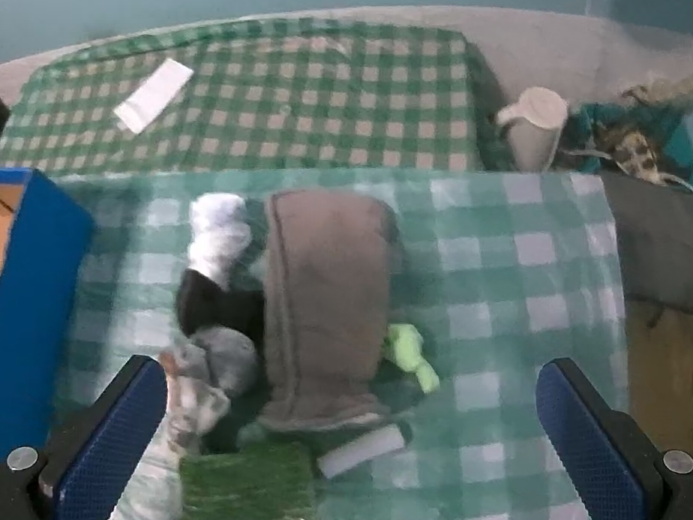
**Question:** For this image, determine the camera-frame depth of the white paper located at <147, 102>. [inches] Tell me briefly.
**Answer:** Estimated at 36.7 in.

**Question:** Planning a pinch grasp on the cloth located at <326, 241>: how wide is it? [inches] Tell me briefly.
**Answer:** Approximately 3.5 in.

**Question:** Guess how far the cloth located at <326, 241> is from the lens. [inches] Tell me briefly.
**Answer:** Somewhere near 14.3 in.

